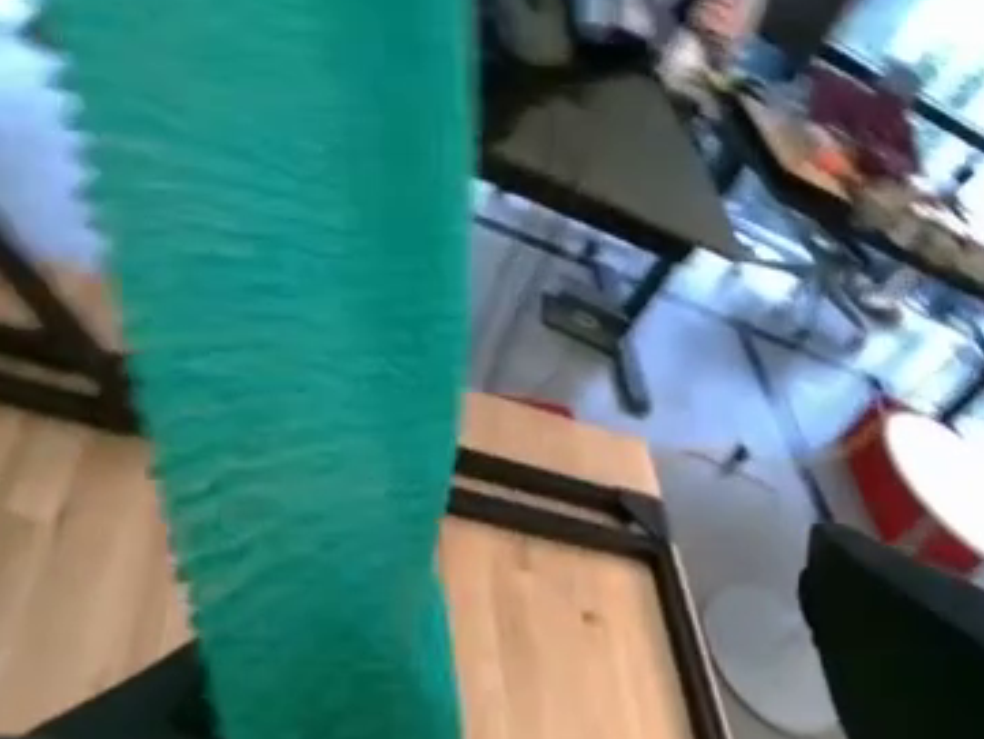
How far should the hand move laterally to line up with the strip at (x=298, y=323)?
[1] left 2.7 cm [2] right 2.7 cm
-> 1
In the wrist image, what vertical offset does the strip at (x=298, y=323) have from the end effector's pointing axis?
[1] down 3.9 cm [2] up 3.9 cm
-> 2
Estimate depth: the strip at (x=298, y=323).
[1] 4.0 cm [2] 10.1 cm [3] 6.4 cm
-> 3
